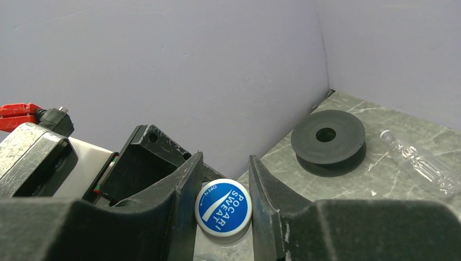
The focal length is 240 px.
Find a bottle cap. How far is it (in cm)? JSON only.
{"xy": [223, 202], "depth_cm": 11.7}
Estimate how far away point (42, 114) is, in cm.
14.5
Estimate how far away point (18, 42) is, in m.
0.408
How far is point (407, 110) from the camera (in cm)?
67.5
